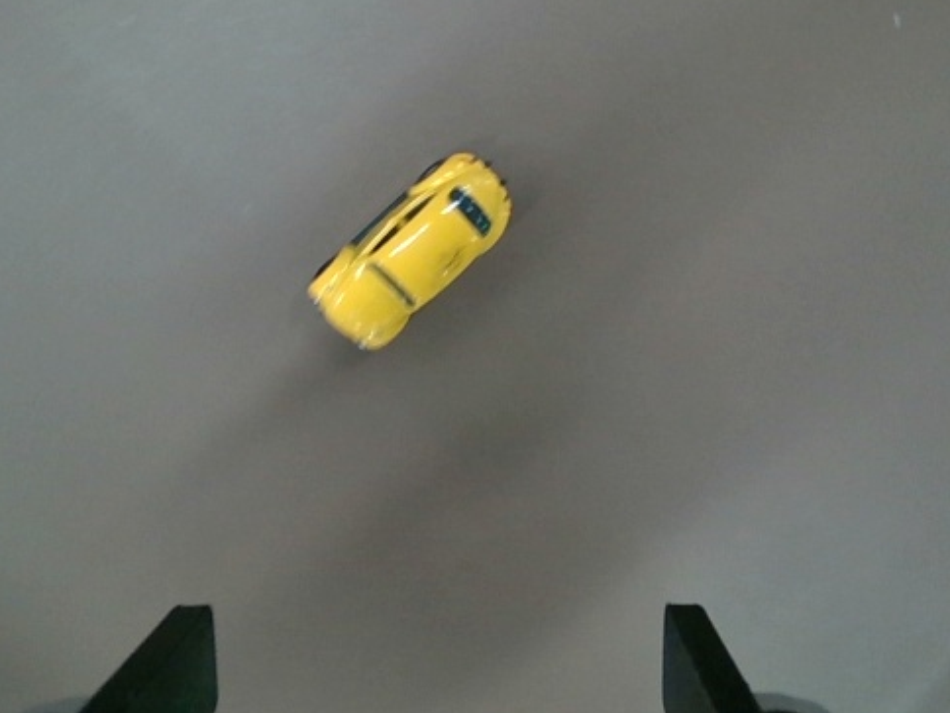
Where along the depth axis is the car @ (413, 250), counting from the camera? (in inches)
13.6 in

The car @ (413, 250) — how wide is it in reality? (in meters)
0.046 m

